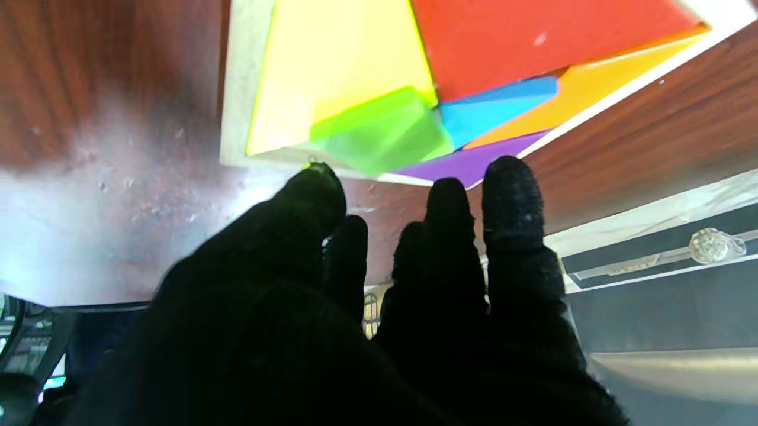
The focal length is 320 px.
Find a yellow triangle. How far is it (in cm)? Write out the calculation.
Position in the image: (346, 57)
Endpoints: (261, 79), (418, 36)
Apparent size = √((418 - 261)² + (79 - 36)²) = 163 px
True size ≈ 5.3 cm
Distance from the camera = focal length · true size / apparent size = 320 · 5.3 / 163 = 10.4 cm
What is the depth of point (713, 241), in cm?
35.6
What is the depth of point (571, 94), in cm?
13.9
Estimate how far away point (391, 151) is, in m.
0.16
